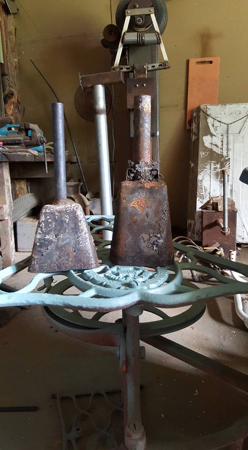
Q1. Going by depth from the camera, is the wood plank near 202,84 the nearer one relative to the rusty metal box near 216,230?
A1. No.

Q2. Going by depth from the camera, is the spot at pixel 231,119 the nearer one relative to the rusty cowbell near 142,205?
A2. No.

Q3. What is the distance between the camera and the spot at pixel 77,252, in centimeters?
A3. 68.5

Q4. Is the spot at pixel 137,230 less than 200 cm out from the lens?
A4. Yes.

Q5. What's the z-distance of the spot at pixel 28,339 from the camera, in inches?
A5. 41.7

